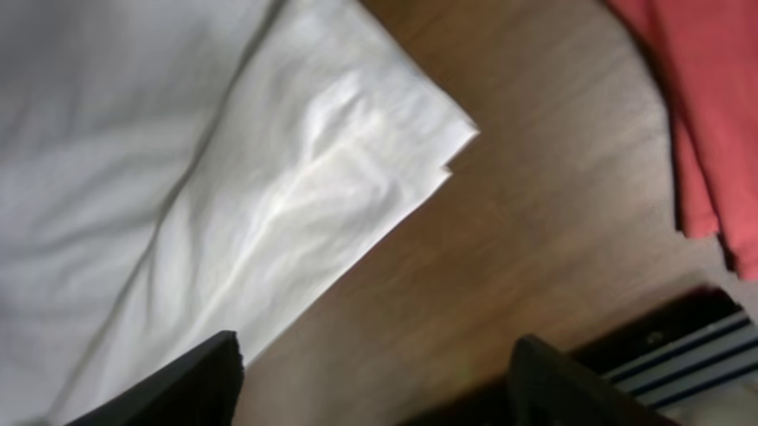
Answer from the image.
<question>fingertips to the white fabric seen at column 167, row 249, forward component along the gripper's axis only (millimetres)?</question>
<answer>Approx. 165 millimeters.</answer>
<question>My fingers vs the white fabric seen at column 167, row 249: how far apart, left to right (millimetres)?</question>
<answer>Probably 150 millimeters left.</answer>
